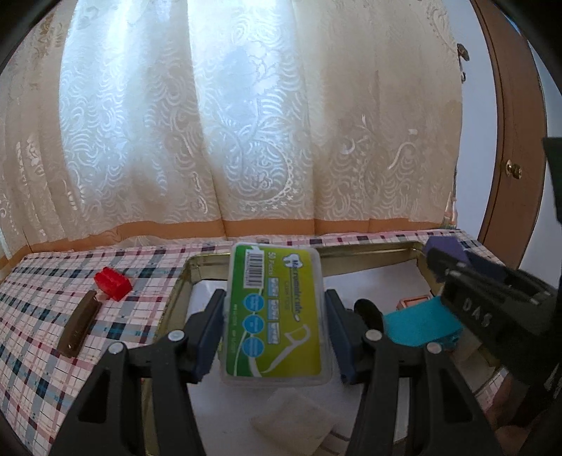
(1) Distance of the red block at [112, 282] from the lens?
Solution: 8.5 inches
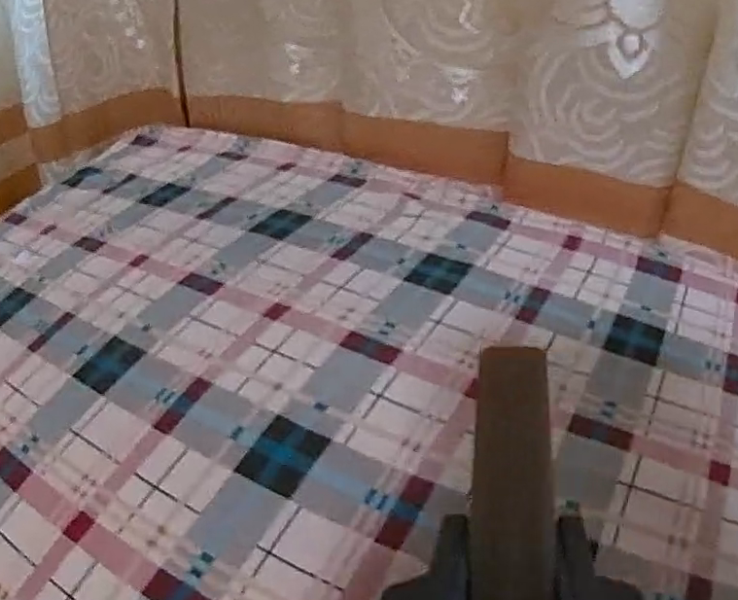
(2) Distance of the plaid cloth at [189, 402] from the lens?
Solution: 7.5 inches
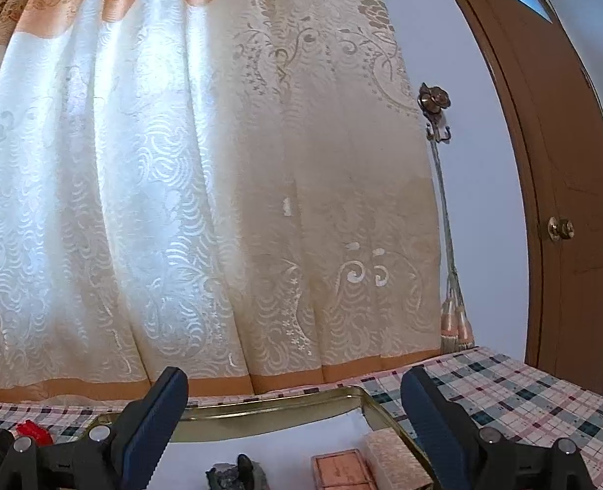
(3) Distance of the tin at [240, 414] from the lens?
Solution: 10.5 inches
